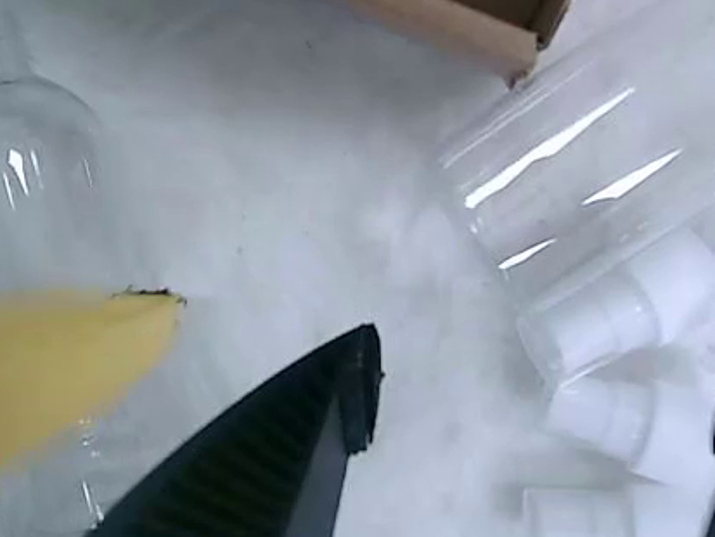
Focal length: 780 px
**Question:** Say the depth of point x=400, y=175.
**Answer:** About 18.3 cm

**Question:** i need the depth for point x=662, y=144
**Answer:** About 17.3 cm

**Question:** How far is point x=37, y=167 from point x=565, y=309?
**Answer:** About 12.9 cm

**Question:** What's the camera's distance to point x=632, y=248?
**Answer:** About 17.6 cm

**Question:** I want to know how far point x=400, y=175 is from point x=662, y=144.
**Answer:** About 6.0 cm

